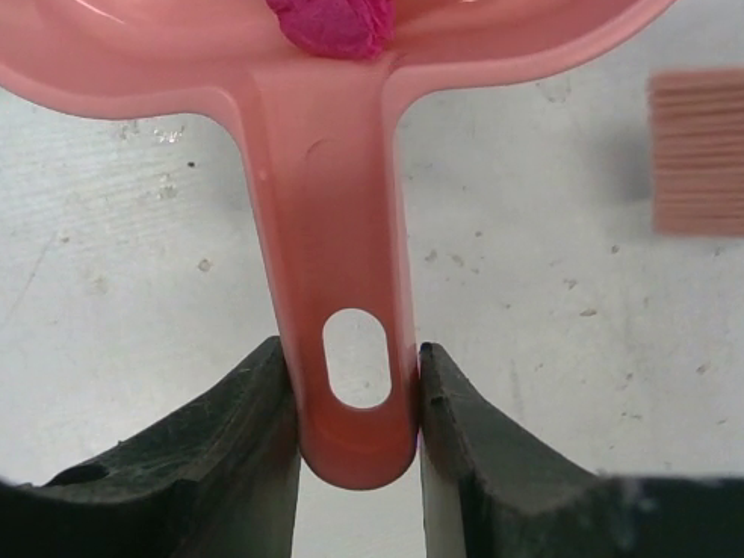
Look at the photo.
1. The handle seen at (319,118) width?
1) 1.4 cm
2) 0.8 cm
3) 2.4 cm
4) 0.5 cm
3)
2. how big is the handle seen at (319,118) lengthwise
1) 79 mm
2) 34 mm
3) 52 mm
1)
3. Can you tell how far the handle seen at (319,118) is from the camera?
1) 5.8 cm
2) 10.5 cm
2)
